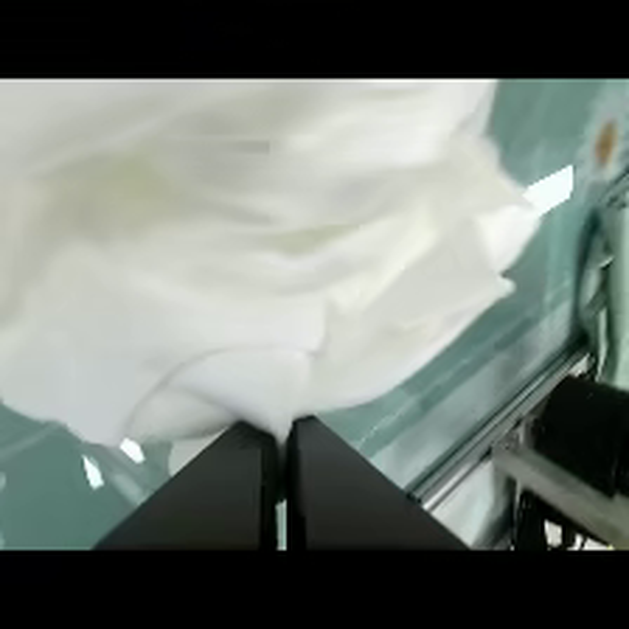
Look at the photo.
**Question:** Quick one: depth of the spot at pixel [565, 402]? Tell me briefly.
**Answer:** Looking through the camera, the spot at pixel [565, 402] is about 23.8 in away.

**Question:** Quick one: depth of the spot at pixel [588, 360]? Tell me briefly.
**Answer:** Looking through the camera, the spot at pixel [588, 360] is about 26.8 in away.

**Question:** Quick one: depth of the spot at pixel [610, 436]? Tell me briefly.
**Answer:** Looking through the camera, the spot at pixel [610, 436] is about 21.8 in away.

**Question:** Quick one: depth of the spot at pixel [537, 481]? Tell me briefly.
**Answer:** Looking through the camera, the spot at pixel [537, 481] is about 21.8 in away.

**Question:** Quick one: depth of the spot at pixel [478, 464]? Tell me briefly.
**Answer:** Looking through the camera, the spot at pixel [478, 464] is about 21.7 in away.

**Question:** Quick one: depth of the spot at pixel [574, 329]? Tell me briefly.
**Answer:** Looking through the camera, the spot at pixel [574, 329] is about 25.8 in away.

